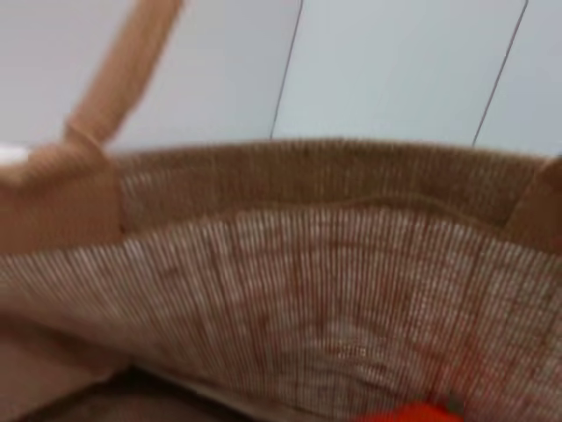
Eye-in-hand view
Which of these is closer to the viewer: point 368,39 or point 4,83? Answer: I'd say point 4,83.
What is the distance between the camera and point 392,30? Answer: It's roughly 72.2 centimetres from the lens.
Distance of point 204,101 from the lens? Answer: 79.2 centimetres from the camera.
